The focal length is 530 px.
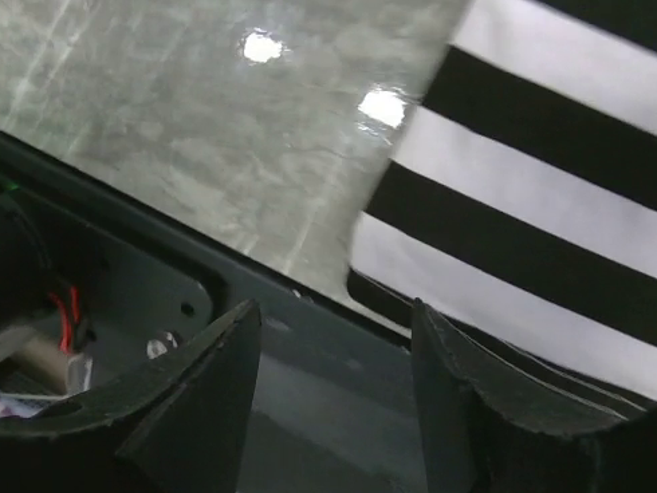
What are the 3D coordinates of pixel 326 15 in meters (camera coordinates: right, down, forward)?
(-0.001, -0.072, 0.165)

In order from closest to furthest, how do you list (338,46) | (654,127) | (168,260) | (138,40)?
(654,127)
(338,46)
(138,40)
(168,260)

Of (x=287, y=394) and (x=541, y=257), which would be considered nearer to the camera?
(x=541, y=257)

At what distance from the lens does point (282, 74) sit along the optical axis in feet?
0.581

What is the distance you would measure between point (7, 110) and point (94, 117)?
0.142 feet

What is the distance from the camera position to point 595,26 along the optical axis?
0.466 feet

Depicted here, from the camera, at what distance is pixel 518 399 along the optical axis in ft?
0.261

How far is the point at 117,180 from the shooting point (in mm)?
216

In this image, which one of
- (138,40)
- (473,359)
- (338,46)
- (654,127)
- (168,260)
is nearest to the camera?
(473,359)

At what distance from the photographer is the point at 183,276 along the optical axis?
211 mm

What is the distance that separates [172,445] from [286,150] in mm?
125

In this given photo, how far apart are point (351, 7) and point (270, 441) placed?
181mm

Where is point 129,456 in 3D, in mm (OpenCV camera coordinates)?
(-25, 26, 66)

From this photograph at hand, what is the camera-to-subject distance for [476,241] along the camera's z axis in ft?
0.578

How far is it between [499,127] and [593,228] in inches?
1.72

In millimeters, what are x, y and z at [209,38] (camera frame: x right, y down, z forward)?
(-40, -71, 181)

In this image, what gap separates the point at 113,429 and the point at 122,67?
0.541 feet

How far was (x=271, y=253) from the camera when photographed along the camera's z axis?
20.6 cm

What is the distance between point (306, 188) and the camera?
0.624 feet

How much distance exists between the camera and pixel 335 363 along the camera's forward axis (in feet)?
0.697

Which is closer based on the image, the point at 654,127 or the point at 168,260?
the point at 654,127

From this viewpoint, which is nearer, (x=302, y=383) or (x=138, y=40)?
(x=138, y=40)

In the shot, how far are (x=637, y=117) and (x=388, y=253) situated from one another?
89 millimetres
